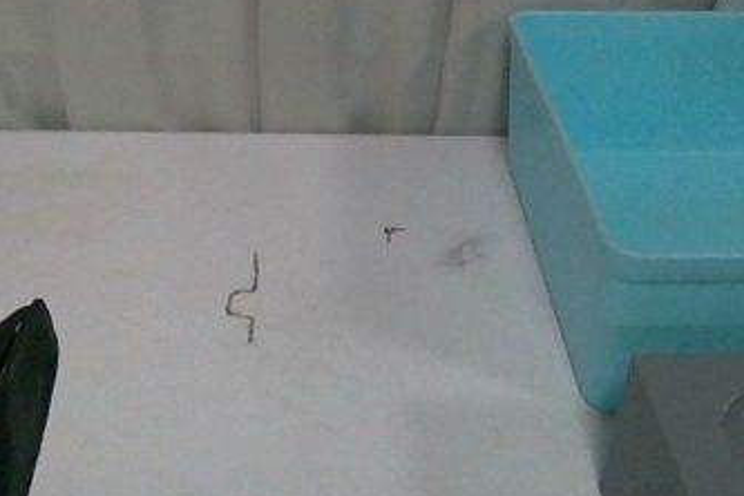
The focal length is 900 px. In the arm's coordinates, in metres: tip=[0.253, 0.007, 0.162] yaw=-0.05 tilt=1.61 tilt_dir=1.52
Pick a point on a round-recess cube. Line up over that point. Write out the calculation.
Round-recess cube: pixel (711, 494)
Going straight down, the gripper lands: below the image
Gap right in the image: about 0.122 m
Gap up in the image: about 0.118 m
Image right, in the arm's axes = (cos(yaw), sin(yaw)) = (cos(-0.05), sin(-0.05)) = (0.999, -0.050)
Image up, in the arm's axes = (-sin(yaw), cos(yaw)) = (0.050, 0.999)
Move = gap right * image right + gap up * image up = 0.122 * (0.999, -0.050) + 0.118 * (0.050, 0.999) = (0.128, 0.112) m
New position = tip + move = (0.253, 0.007) + (0.128, 0.112) = (0.381, 0.119) m
Length of the move = sqrt(0.128^2 + 0.112^2) = 0.170 m
Lined up before moving (within 0.02 m)? 0.170 >= 0.02, so no
